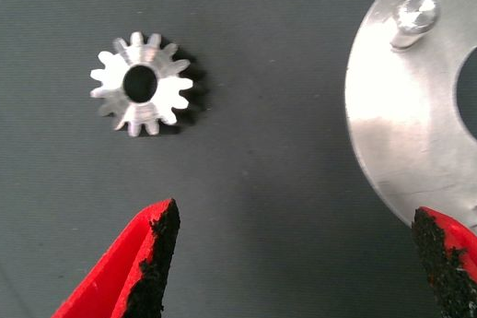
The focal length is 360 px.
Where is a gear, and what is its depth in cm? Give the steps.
Pixel: (139, 64)
Edge pixels: (115, 53), (175, 122)
Apparent span = √((175 - 115)² + (122 - 53)²) = 91 px
Actual span ≈ 3.6 cm
Distance from the camera = focal length × actual span / apparent span = 360 × 3.6 / 91 = 14.2 cm
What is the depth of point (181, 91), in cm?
14.0
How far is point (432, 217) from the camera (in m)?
0.09
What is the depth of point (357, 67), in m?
0.14
